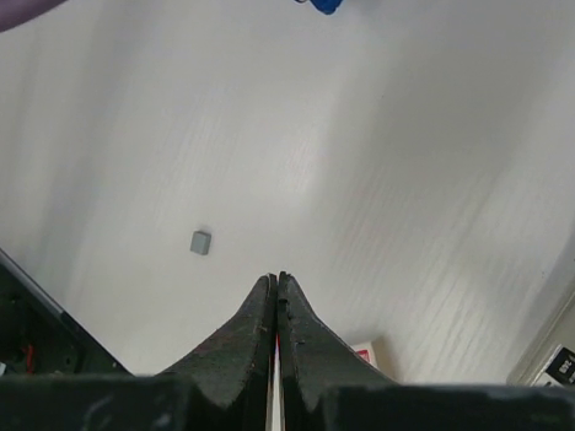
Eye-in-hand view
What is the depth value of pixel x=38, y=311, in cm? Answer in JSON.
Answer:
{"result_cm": 44.8}
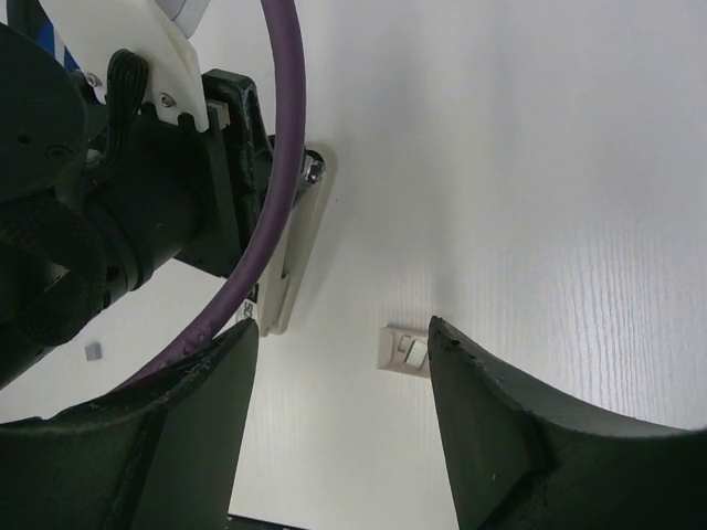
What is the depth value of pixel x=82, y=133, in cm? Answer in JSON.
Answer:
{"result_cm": 12.6}
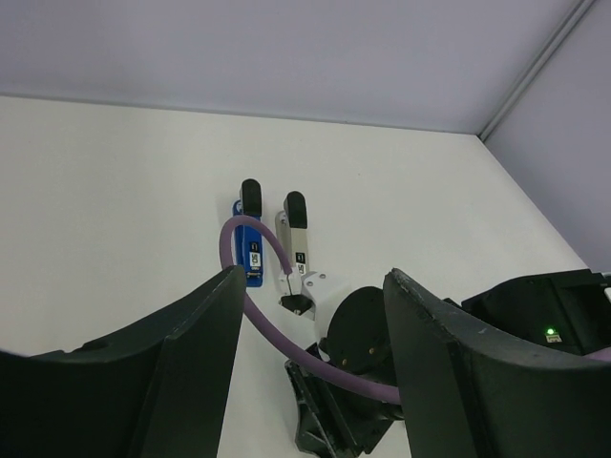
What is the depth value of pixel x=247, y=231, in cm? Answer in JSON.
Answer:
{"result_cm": 49.9}
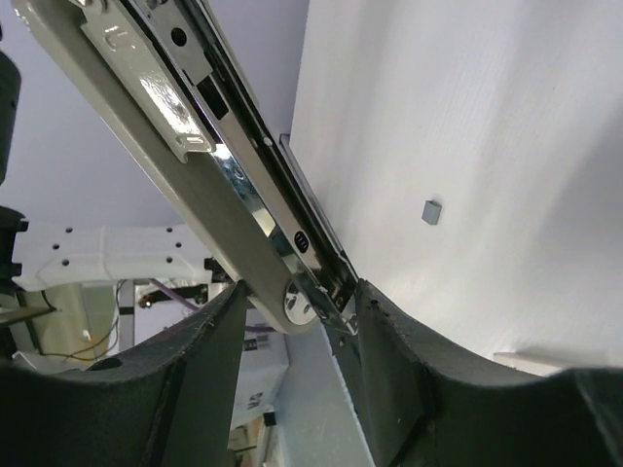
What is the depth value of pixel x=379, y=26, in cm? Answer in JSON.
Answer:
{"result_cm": 35.9}
